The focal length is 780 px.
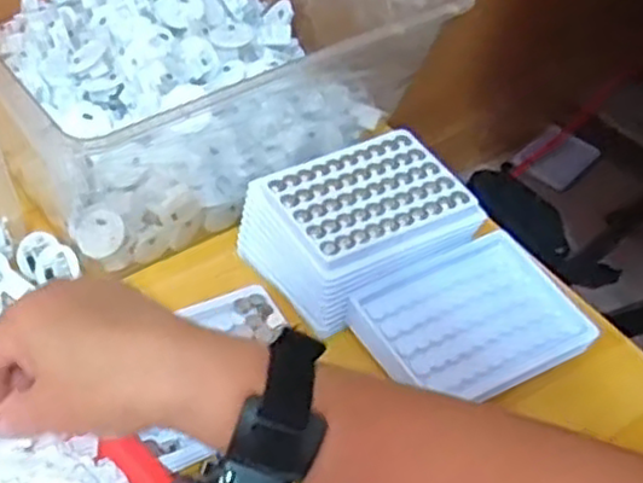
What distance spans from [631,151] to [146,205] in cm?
110.7

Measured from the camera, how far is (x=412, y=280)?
1.794 feet

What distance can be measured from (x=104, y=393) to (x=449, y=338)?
26.3 cm

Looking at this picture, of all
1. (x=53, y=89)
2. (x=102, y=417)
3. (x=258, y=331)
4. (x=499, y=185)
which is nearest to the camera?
(x=102, y=417)

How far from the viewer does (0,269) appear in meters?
0.490

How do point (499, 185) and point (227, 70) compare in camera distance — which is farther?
point (499, 185)

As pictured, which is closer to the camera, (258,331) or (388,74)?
(258,331)

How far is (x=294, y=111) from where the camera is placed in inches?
23.45

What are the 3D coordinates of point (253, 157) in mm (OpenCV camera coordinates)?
(-50, -57, 565)

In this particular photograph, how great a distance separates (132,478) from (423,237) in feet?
0.810

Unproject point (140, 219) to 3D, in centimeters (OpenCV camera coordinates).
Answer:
(-12.2, -1.6, 52.4)

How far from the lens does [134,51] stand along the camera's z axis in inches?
22.70

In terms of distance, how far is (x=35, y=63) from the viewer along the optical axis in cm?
56.8

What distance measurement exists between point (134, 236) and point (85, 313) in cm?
18.9

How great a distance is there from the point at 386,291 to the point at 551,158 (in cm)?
98.7

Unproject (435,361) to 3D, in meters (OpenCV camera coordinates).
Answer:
(0.068, 0.076, 0.506)

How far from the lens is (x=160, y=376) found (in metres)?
0.324

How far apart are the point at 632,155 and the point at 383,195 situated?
3.337 ft

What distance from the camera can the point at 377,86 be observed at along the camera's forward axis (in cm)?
59.6

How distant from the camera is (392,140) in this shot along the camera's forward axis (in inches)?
22.82

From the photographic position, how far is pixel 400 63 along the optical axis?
58.5 cm

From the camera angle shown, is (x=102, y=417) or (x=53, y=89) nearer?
(x=102, y=417)

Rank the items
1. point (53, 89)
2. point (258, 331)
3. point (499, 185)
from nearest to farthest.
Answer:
point (258, 331) → point (53, 89) → point (499, 185)
